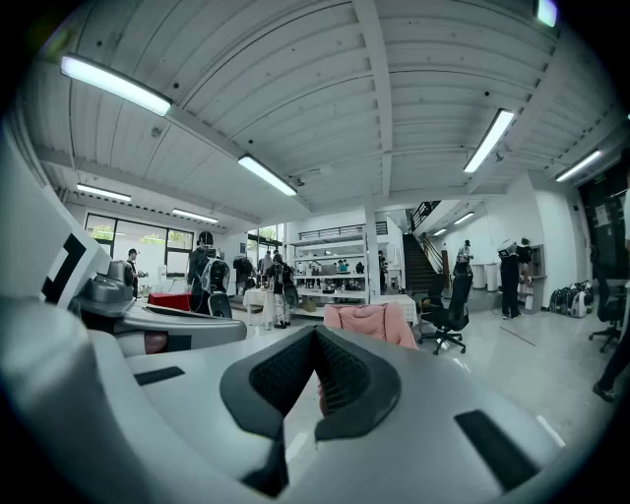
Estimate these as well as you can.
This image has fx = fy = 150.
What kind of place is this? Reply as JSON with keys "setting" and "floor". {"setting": "indoor workshop or lab", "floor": "light, shiny"}
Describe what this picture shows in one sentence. A fisheye view over a robot's gripper shows a bright workshop with people standing around, shelves, office chairs, a staircase and something pink draped just ahead.
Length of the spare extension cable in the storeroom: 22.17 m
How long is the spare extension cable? The spare extension cable is 22.17 m long.
Do you think the chair at pixel (369, 322) or point (416, 311) is closer to the camera? Answer in a sentence. The chair at pixel (369, 322) is the nearer one.
Looking at this photo, what's the depth of point (418, 298)? Tell me briefly. 2.22 m or so.
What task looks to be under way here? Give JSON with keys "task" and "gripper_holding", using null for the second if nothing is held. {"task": "unclear, no manipulation in progress", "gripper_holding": null}
